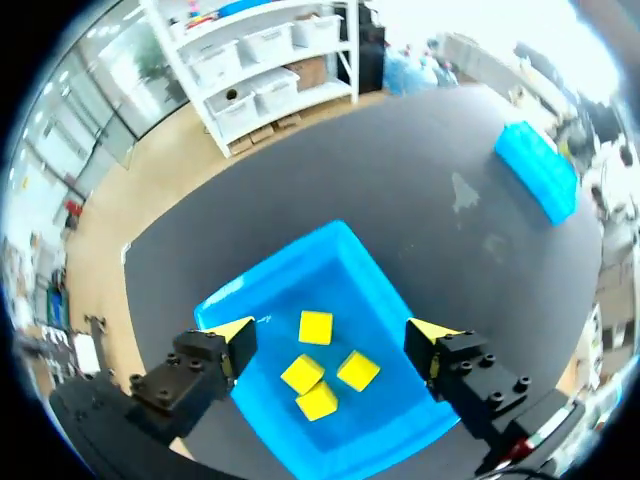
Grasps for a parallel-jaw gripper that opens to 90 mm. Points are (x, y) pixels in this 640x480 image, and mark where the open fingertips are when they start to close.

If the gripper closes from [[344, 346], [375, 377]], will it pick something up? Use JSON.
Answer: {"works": true}

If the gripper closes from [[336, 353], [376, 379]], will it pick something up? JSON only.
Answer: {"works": true}

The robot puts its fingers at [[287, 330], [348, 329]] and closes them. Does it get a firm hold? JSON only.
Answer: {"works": true}

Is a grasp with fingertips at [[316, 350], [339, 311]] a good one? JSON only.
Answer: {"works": true}

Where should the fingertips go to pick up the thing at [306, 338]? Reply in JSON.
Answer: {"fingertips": [[294, 325], [342, 328]]}

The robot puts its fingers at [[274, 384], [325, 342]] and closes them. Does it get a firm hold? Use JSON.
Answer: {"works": false, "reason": "blocked"}

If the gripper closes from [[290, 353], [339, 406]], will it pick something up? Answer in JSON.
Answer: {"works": true}

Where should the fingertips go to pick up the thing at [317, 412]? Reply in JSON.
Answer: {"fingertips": [[282, 358], [342, 409]]}

